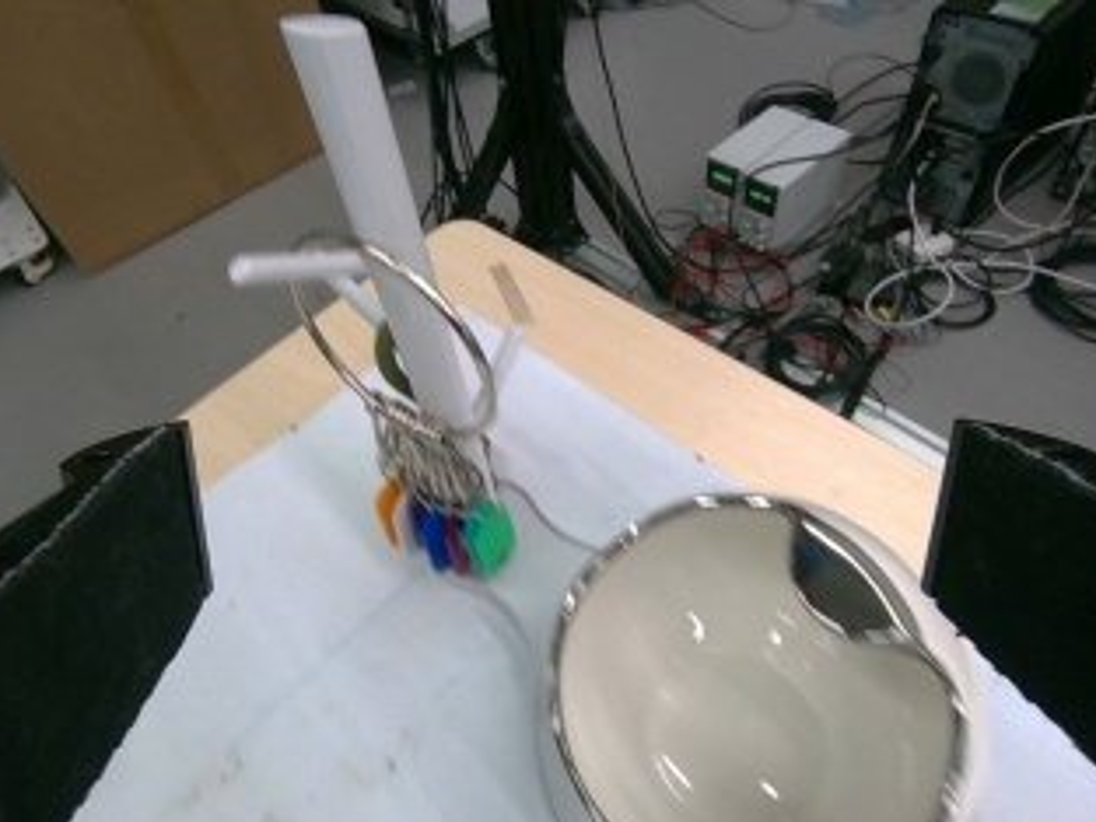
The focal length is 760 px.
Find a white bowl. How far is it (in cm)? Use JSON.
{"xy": [747, 725], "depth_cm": 29.4}
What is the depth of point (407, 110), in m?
1.95
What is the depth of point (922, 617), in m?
0.22
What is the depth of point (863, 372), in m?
1.17
